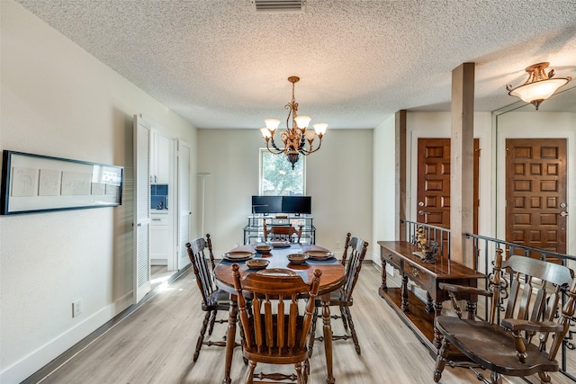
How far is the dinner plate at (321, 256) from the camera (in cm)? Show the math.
Opposite edges: (306, 254), (333, 254)
Real span ≈ 24.7 cm
Span in pixels = 333 - 306 = 27 px
Focal length ≈ 270 px
Depth = focal length × real span / span in pixels = 270 × 24.7 / 27 = 247.0 cm
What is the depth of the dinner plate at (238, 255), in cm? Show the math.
Opposite edges: (223, 257), (254, 255)
Real span ≈ 27.5 cm
Span in pixels = √((254 - 223)² + (257 - 255)²) = 31 px
Depth = focal length × real span / span in pixels = 270 × 27.5 / 31 = 239.5 cm
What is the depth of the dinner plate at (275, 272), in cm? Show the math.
Opposite edges: (257, 271), (296, 273)
Real span ≈ 27.0 cm
Span in pixels = √((296 - 257)² + (273 - 271)²) = 39 px
Depth = focal length × real span / span in pixels = 270 × 27.0 / 39 = 186.9 cm
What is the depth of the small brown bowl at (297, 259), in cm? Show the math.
Opposite edges: (287, 258), (307, 258)
Real span ≈ 16.7 cm
Span in pixels = 307 - 287 = 20 px
Depth = focal length × real span / span in pixels = 270 × 16.7 / 20 = 225.4 cm
